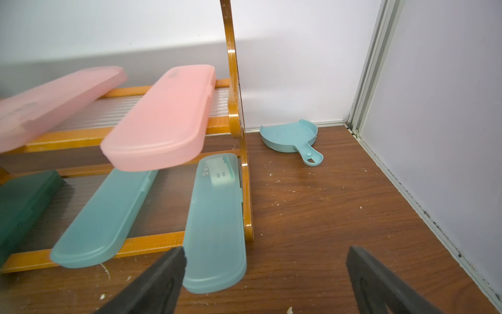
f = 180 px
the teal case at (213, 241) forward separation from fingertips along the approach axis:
87 mm
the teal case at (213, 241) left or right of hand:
left
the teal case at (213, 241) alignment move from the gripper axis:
56 mm to the left, then 93 mm down
